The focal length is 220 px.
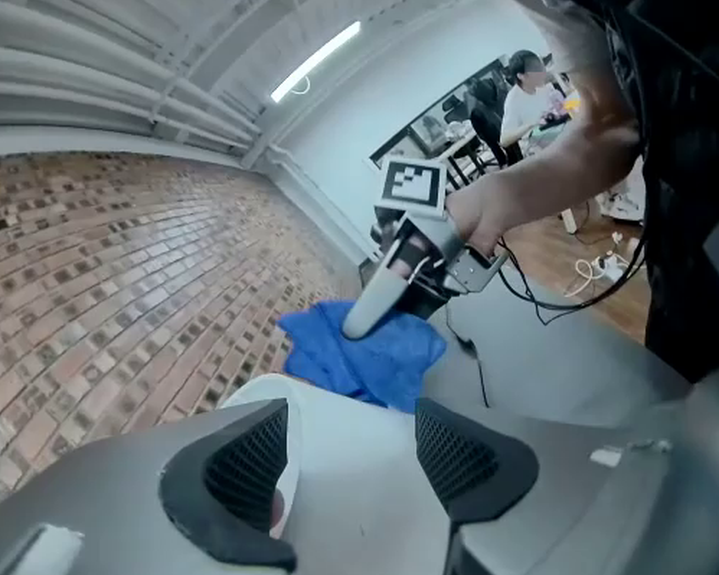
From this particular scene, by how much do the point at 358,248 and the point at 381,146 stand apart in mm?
1637

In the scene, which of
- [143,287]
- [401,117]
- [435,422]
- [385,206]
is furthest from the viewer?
[401,117]

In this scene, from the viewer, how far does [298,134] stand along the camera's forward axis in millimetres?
2744

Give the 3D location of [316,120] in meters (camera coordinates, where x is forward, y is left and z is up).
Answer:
(2.697, 0.599, 2.459)

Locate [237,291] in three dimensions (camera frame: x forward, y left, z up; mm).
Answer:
(981, 602, -22)

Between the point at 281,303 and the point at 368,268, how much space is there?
2.317 metres

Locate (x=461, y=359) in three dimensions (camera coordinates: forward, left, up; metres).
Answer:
(0.451, -0.227, -0.159)

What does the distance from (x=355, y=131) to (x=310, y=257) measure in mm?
2170

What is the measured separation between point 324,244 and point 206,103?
2091mm

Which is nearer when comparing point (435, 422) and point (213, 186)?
point (435, 422)

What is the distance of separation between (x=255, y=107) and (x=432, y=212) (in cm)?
336.9

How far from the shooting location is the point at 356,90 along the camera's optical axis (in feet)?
8.477

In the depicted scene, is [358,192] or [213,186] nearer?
[213,186]

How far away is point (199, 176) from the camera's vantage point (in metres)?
1.349

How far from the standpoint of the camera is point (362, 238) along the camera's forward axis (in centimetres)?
336.1

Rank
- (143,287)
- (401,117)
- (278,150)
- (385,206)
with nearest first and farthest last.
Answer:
(385,206) < (143,287) < (278,150) < (401,117)

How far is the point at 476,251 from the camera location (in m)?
0.210

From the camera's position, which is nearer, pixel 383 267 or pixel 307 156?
pixel 383 267

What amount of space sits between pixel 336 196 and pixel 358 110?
1.371 meters

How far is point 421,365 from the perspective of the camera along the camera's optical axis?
0.649ft

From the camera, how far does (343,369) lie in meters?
0.198

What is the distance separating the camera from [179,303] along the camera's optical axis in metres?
0.663

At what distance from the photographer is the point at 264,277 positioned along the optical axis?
1.259m
